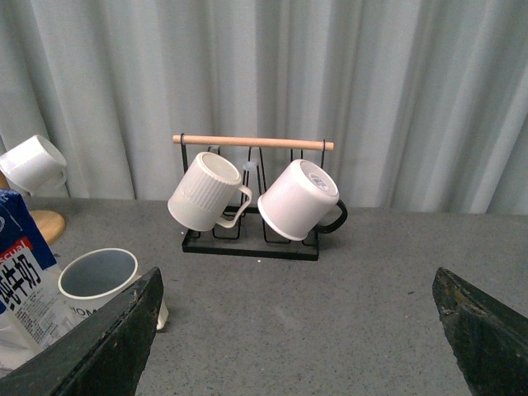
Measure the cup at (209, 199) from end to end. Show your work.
Physical span ≈ 11.8 cm
Edges: (190, 228), (233, 164)
Apparent span = √((233 − 190)² + (228 − 164)²) = 77 px
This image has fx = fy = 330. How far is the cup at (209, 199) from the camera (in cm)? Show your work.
Distance = focal length × physical span / apparent span = 330 × 11.8 / 77 = 50.6 cm
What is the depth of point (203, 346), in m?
0.396
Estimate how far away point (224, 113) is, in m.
0.626
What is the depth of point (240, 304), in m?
0.455
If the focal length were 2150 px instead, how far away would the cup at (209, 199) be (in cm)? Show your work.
Distance = focal length × physical span / apparent span = 2150 × 11.8 / 77 = 329.5 cm
